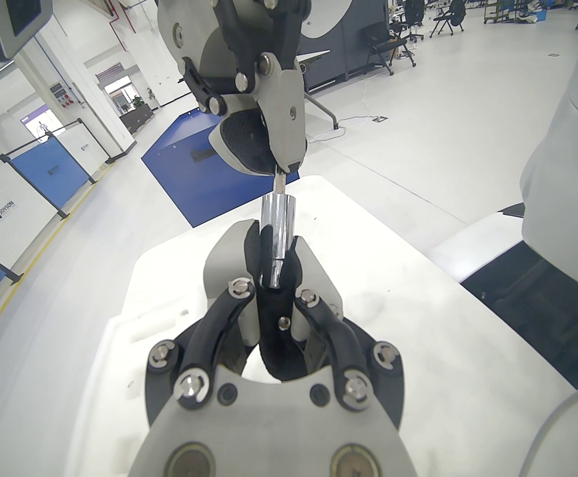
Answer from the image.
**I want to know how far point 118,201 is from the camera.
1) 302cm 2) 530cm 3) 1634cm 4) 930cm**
1) 302cm

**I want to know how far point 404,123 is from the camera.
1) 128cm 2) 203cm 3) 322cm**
2) 203cm

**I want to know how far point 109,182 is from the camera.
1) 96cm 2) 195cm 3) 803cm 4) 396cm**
4) 396cm

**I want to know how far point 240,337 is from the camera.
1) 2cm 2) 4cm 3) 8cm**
3) 8cm

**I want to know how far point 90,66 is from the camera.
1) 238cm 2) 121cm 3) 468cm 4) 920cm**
3) 468cm

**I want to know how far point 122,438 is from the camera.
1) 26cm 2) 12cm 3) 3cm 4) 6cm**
1) 26cm

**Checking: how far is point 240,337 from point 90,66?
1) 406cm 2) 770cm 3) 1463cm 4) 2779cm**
2) 770cm

